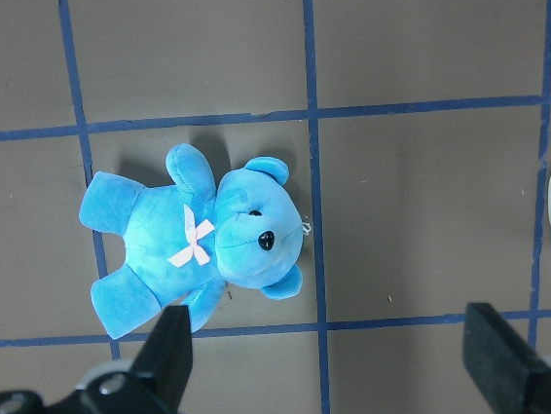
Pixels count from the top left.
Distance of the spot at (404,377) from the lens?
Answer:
50.2 cm or so.
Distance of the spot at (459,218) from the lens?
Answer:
47.6 cm or so.
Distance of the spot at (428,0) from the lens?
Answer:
44.5 cm or so.
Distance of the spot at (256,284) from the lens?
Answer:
42.3 cm or so.
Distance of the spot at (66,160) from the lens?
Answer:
47.9 cm or so.
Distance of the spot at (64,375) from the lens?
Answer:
51.4 cm or so.
